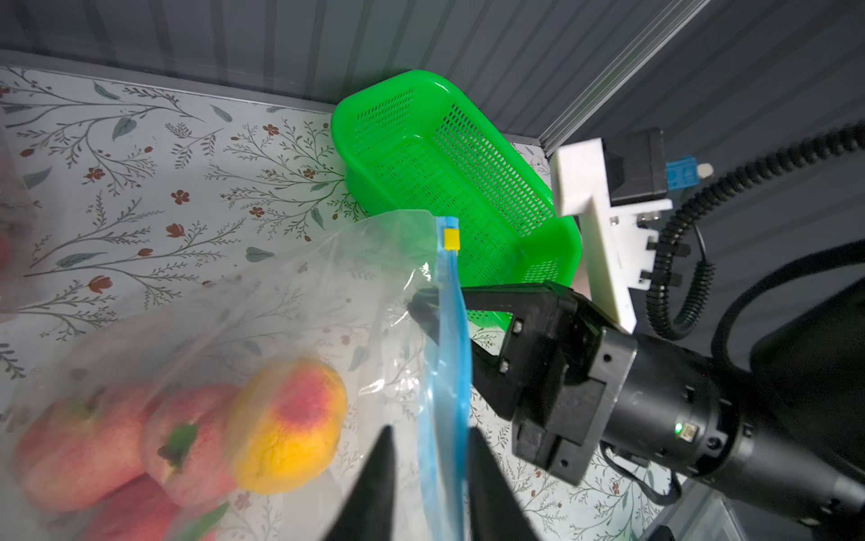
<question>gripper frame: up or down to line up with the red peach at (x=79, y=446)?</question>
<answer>Move down.</answer>
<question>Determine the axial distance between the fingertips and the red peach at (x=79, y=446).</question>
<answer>About 6.5 cm along the axis.</answer>
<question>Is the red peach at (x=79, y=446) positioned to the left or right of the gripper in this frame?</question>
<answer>Looks like left.</answer>
